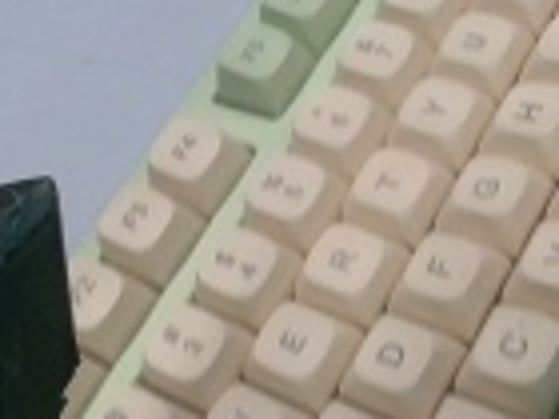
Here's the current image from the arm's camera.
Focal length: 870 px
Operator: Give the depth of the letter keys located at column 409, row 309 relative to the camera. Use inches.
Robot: Close to 6.1 inches.
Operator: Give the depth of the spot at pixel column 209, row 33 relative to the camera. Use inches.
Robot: Close to 10.9 inches.
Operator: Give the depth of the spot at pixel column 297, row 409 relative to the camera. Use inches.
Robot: Close to 6.1 inches.
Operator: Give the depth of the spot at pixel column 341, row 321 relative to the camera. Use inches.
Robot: Close to 6.3 inches.
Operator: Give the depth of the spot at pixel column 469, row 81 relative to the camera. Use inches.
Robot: Close to 7.2 inches.
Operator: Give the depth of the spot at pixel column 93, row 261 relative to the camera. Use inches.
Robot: Close to 7.2 inches.
